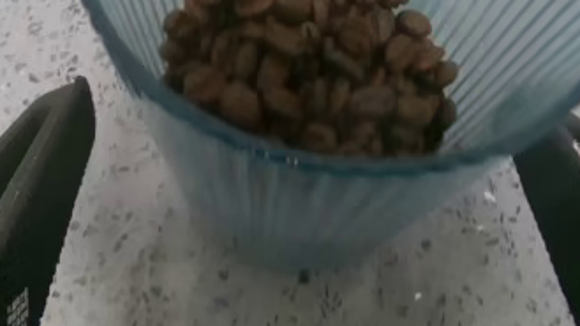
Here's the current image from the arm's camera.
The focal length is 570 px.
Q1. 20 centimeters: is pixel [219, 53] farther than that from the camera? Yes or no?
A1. No

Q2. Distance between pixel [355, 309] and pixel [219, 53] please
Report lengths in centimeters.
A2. 8.6

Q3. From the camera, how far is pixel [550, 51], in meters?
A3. 0.100

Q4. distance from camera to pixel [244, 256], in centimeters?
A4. 17.0

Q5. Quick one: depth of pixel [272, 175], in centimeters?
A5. 7.6

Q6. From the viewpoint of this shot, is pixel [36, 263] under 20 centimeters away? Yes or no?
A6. Yes

